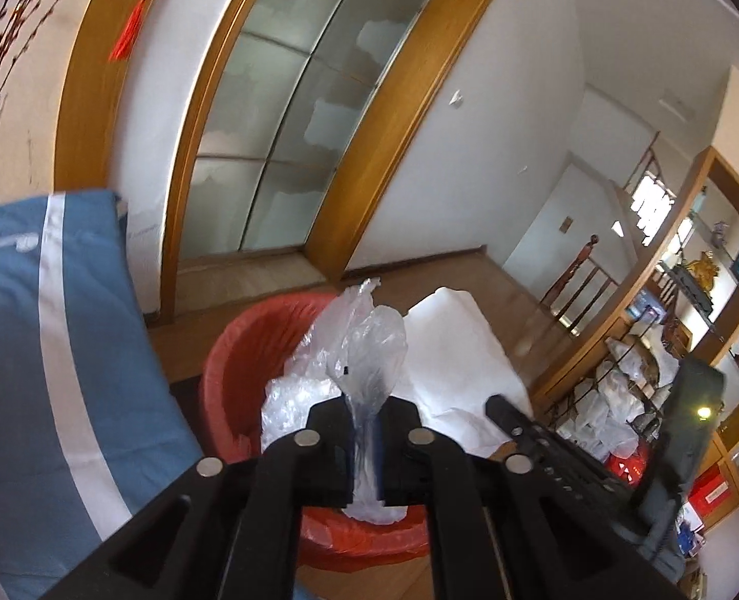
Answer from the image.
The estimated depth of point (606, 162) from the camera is 325 centimetres.
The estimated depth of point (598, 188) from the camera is 365 centimetres.
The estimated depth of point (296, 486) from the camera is 6 centimetres.
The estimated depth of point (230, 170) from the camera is 114 centimetres.
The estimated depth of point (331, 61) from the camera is 106 centimetres.
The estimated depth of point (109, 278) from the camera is 22 centimetres.
